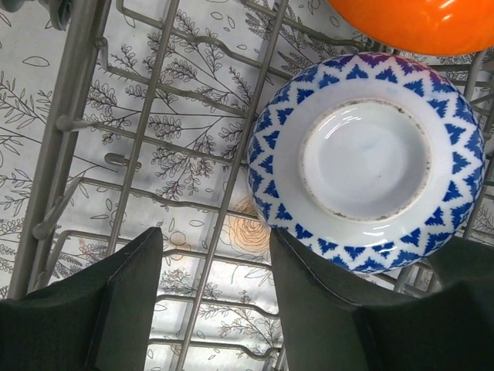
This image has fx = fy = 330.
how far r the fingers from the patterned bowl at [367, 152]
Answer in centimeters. 7.0 centimeters
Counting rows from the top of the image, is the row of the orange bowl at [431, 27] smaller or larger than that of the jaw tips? Smaller
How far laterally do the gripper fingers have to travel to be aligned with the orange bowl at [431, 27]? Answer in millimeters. Right: 95 millimeters
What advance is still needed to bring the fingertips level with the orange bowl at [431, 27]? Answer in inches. 2.6 inches
